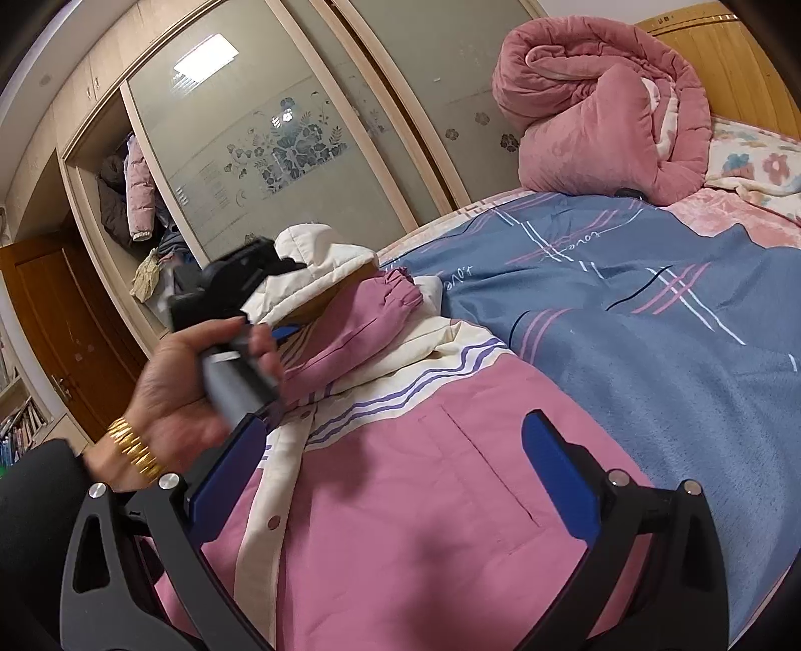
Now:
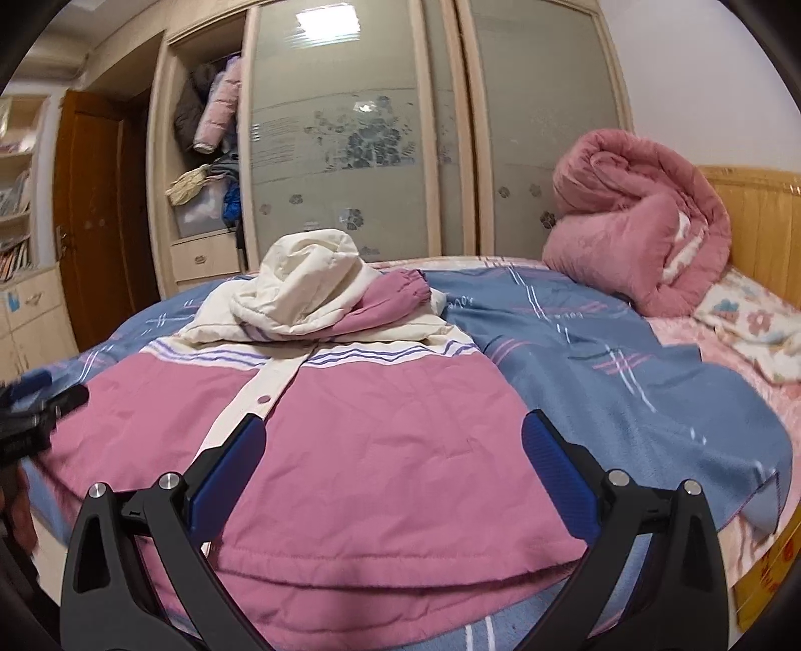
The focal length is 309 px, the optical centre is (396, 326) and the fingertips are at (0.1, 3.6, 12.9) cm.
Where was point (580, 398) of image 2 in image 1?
[654, 370]
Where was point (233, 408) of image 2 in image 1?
[249, 541]
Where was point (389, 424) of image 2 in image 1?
[423, 526]
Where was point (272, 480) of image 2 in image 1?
[313, 632]
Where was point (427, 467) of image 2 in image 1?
[488, 577]
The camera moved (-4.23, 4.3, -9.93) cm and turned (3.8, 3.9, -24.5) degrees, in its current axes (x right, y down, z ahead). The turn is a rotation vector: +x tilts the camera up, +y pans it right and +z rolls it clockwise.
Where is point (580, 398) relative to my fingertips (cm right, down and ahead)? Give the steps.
Match in image 1: (654, 370)
Lens distortion: too large to triangulate
Depth ~ 26.3 cm
Right of the camera ~ 18.4 cm
Down from the camera ~ 7.2 cm
From the fingertips = (right, down, depth) - fingertips = (18.4, 7.2, 26.3) - (0.1, 3.6, 12.9) = (18.3, 3.6, 13.4) cm
Is that point where the fingertips would close? no
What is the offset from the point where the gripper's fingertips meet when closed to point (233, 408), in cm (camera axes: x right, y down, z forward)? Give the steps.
Match in image 1: (249, 541)
Lens distortion: too large to triangulate
Depth ~ 27.6 cm
Right of the camera ~ -16.6 cm
Down from the camera ~ 8.3 cm
From the fingertips = (right, down, depth) - fingertips = (-16.6, 8.3, 27.6) - (0.1, 3.6, 12.9) = (-16.7, 4.7, 14.7) cm
Is that point where the fingertips would close? no
